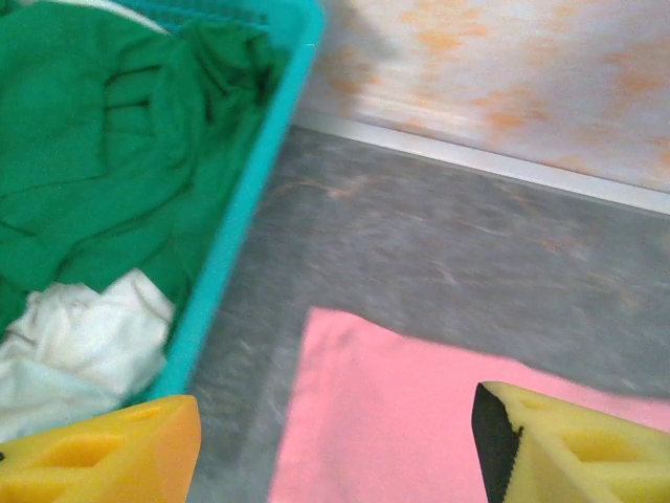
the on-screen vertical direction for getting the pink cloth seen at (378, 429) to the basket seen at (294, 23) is up
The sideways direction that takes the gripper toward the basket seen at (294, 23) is left.
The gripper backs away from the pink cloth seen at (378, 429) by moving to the left.
